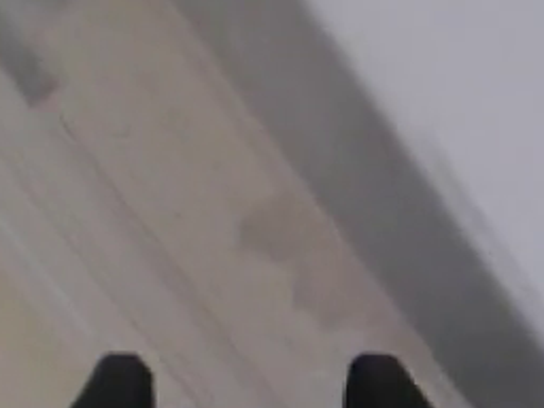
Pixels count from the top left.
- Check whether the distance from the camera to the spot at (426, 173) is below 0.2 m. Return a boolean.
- True
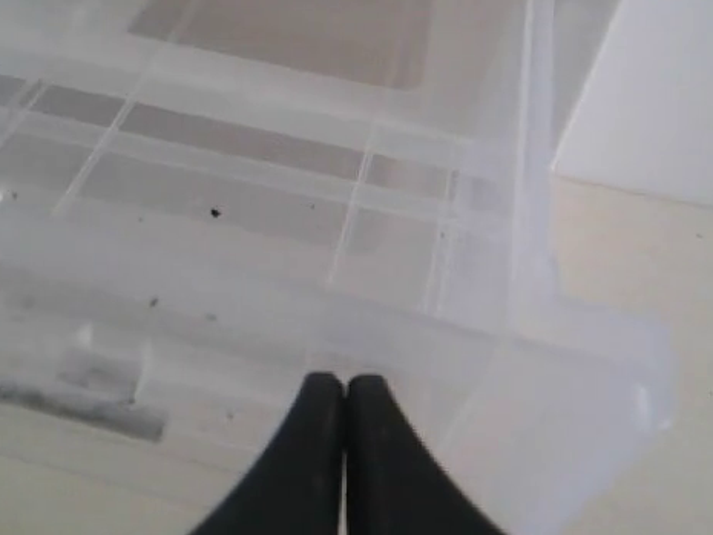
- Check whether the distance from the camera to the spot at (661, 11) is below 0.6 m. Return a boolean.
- True
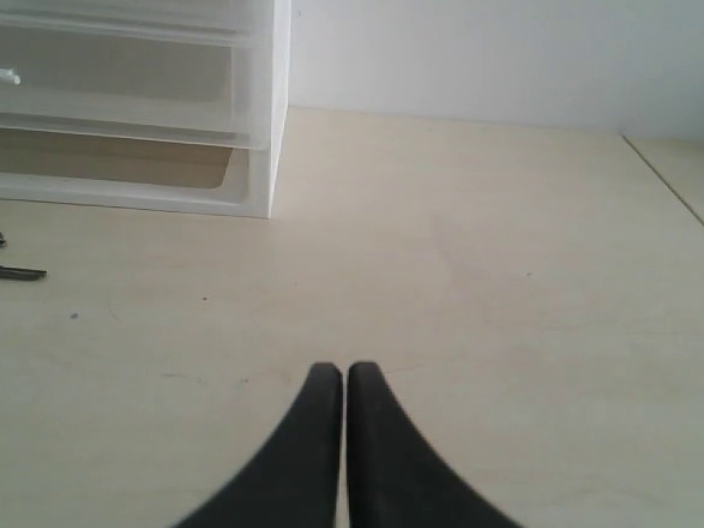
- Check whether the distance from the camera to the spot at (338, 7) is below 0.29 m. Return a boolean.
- False
